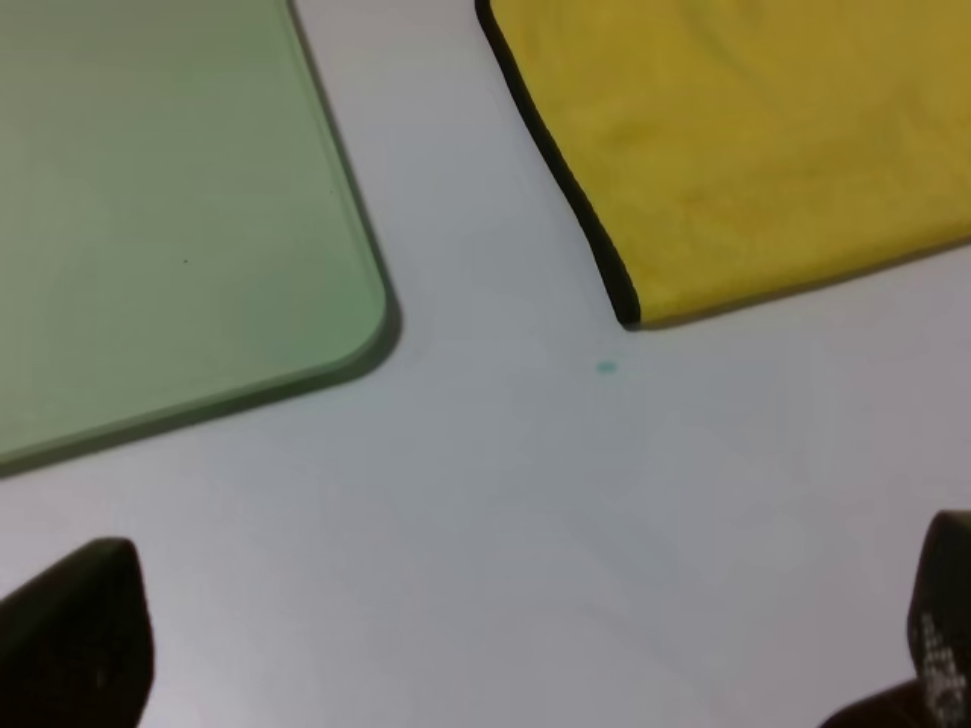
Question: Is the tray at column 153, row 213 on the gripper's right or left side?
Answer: Left, no doubt.

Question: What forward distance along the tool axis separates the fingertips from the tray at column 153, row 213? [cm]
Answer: Approx. 31.4 centimetres.

